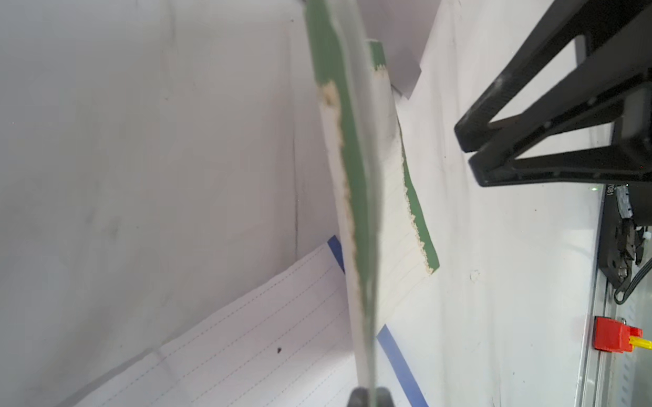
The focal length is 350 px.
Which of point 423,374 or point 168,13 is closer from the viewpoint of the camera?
point 168,13

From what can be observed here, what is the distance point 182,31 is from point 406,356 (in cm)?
17.8

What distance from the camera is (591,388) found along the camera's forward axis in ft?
1.001

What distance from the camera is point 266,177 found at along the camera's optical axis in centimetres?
15.9

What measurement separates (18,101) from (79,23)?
0.031 meters

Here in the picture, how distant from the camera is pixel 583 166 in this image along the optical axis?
0.383 ft

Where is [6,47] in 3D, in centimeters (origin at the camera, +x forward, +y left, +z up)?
(12.2, 9.5, 4.4)

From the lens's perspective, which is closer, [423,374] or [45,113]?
[45,113]

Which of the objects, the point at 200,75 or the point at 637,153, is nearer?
the point at 637,153

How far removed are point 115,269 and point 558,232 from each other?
12.92 inches

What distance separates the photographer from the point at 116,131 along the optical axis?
13.3 cm

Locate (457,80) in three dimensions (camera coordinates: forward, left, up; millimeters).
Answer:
(238, -93, 81)

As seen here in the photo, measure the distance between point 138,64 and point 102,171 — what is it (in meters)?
0.039

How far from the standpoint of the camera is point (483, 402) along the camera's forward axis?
219 mm

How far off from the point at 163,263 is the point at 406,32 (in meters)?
0.179

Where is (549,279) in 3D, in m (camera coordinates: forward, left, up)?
(0.281, -0.195, -0.061)

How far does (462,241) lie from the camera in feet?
0.733

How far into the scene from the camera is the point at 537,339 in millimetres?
261

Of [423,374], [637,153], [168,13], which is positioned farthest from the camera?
[423,374]

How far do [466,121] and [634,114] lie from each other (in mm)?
58

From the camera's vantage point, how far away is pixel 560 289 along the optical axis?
290 millimetres

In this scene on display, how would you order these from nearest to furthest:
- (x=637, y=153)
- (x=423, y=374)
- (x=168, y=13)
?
(x=637, y=153)
(x=168, y=13)
(x=423, y=374)

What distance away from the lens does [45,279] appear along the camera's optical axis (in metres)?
0.119
